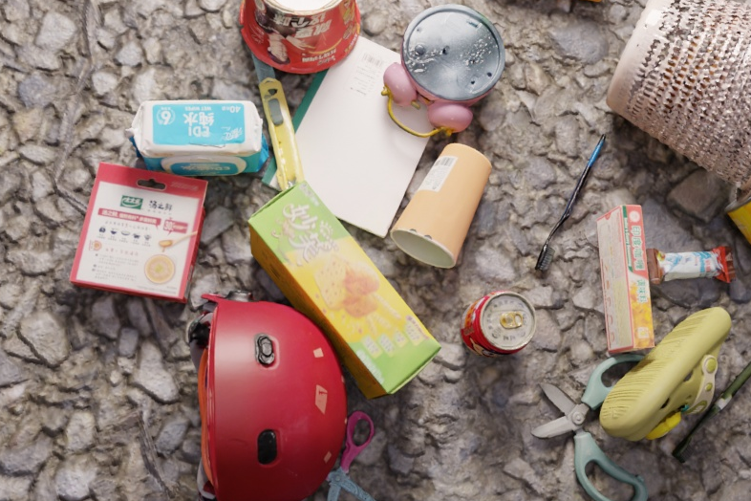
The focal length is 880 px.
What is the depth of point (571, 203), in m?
1.012
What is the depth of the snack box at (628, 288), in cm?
97.4
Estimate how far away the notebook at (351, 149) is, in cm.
99.3
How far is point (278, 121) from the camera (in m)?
0.963
